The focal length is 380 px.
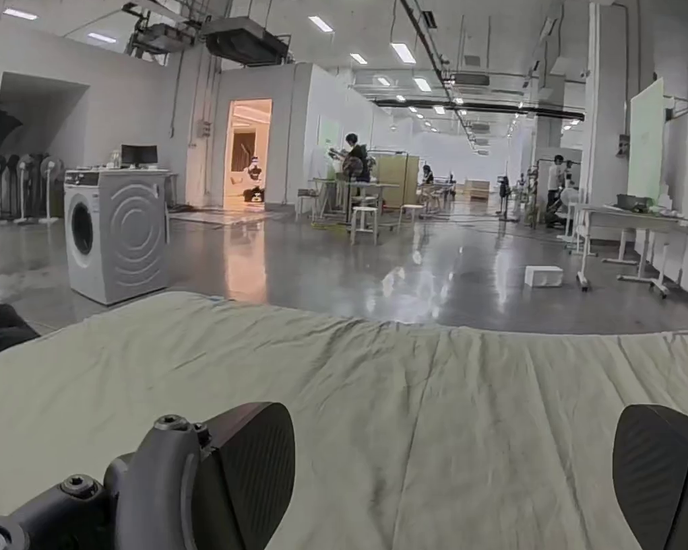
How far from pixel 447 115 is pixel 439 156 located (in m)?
0.861

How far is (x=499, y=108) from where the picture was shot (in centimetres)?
657.0

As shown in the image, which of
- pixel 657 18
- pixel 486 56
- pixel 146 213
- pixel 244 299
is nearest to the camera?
pixel 146 213

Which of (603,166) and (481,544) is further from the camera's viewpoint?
(603,166)

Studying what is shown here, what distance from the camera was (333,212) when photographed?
22.211 ft

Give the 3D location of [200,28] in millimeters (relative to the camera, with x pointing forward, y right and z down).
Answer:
(5879, -2924, -4255)

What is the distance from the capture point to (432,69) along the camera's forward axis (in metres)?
7.244

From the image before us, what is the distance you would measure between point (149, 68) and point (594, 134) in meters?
8.108

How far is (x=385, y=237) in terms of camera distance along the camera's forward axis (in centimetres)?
524.3

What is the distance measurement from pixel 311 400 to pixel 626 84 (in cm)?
634.1

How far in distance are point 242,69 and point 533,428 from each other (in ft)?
27.323

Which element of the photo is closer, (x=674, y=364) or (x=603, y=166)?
(x=674, y=364)

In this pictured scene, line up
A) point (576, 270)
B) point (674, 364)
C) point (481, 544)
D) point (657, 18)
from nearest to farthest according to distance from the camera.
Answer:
point (481, 544) → point (674, 364) → point (576, 270) → point (657, 18)

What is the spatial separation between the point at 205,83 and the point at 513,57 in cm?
647.5

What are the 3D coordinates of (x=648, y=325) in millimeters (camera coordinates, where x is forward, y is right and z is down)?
(1979, 1976, 402)

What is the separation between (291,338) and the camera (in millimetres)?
915

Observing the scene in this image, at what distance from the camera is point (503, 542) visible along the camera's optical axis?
1.095 ft

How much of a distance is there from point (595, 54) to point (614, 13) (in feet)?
2.772

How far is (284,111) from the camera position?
7.027m

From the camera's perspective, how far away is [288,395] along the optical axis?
667mm

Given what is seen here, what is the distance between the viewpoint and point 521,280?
3258 mm

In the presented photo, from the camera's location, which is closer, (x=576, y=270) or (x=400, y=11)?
(x=576, y=270)

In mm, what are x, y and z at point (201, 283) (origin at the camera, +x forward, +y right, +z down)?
(3129, -1191, 90)
